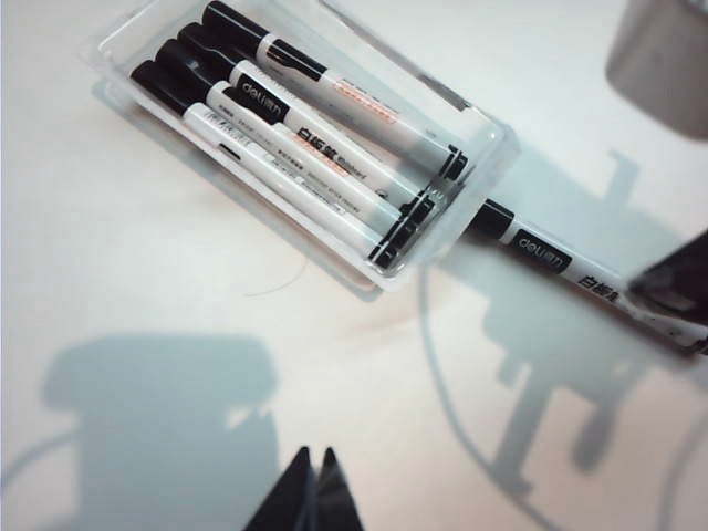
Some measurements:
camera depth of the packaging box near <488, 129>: 262 millimetres
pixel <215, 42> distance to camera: 227 millimetres
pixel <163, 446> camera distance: 195 millimetres
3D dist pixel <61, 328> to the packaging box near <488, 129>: 218 millimetres
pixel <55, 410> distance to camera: 193 millimetres
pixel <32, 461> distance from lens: 186 millimetres
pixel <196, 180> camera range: 233 millimetres
